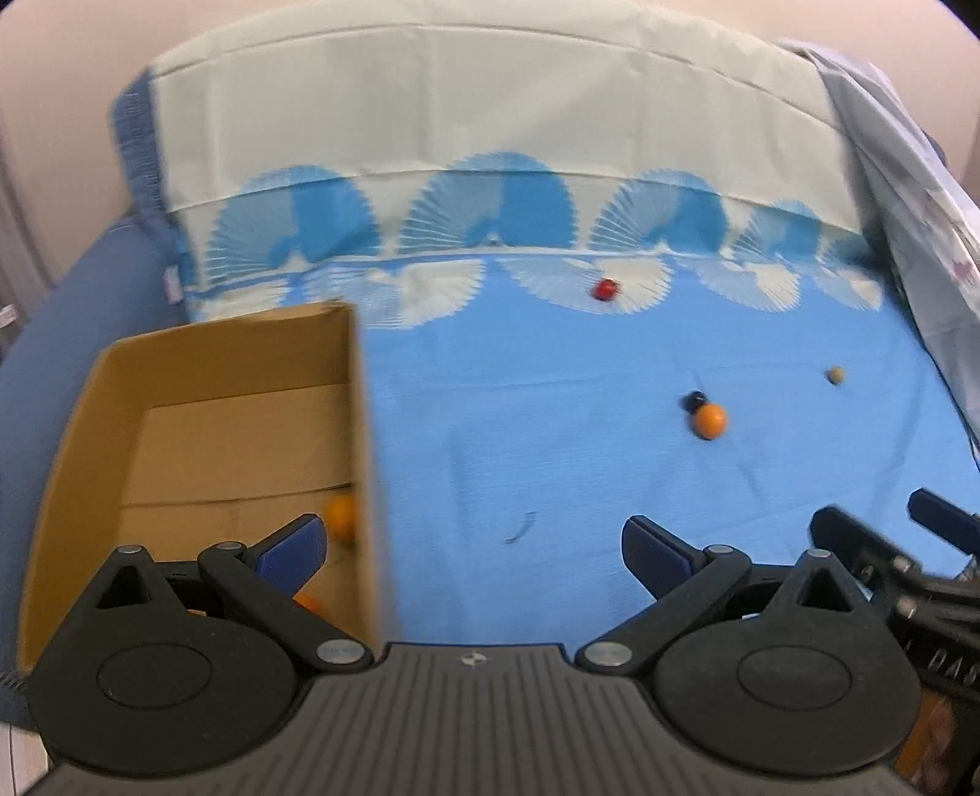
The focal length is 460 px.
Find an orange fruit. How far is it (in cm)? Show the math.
Position in the image: (342, 518)
Edge pixels: (340, 493), (340, 544)
Size in pixels = 544 - 493 = 51 px
Real size ~ 4.1 cm
Distance = focal length * real size / size in pixels = 460 * 4.1 / 51 = 37.0 cm
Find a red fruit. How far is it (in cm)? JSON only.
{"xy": [607, 289], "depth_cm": 60.4}
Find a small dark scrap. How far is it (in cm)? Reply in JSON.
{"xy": [523, 528], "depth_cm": 40.0}
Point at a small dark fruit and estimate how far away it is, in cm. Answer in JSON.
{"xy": [694, 401], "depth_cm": 48.3}
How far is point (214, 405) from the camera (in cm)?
44.2
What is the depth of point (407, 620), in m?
0.340
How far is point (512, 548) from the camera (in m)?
0.387
